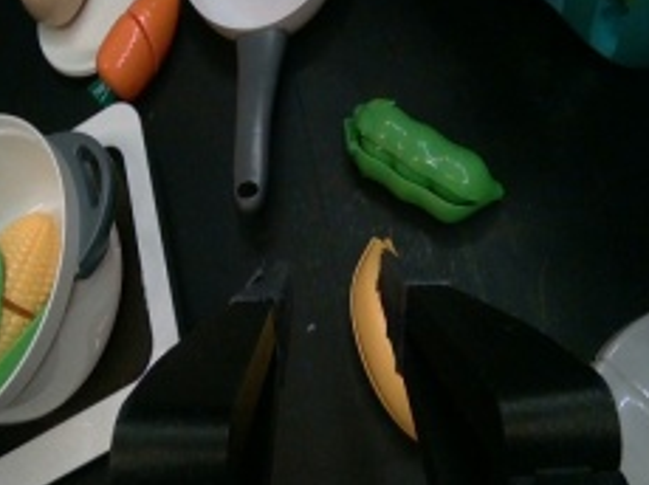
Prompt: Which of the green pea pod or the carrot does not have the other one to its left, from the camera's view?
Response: the carrot

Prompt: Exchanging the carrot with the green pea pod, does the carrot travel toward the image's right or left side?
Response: right

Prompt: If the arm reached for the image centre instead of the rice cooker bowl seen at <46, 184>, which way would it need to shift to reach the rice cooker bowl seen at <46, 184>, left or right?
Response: left

